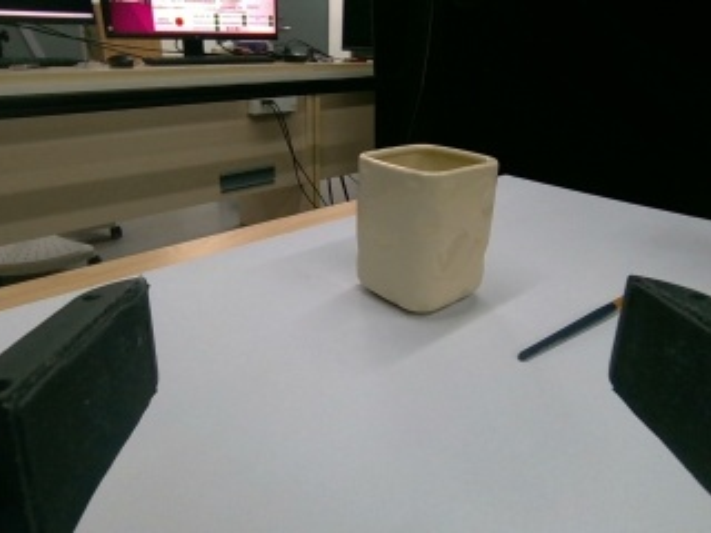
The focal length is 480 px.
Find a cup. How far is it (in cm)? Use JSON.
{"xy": [425, 183], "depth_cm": 30.6}
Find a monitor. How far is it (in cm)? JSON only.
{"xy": [143, 21], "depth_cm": 158.7}
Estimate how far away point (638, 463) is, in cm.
22.9
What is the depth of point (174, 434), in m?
0.248
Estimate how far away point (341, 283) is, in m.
0.406
